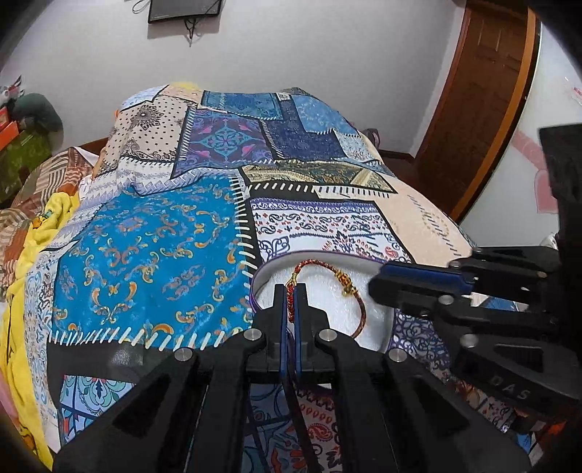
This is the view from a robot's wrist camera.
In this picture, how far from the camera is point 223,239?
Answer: ~0.201 m
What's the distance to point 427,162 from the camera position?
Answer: ~1.740 m
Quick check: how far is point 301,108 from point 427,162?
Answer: ~1.684 m
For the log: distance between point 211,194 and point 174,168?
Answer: ~0.160 m
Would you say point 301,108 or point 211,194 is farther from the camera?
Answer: Point 301,108
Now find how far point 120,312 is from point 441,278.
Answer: ~0.212 m
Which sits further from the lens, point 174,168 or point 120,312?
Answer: Point 174,168
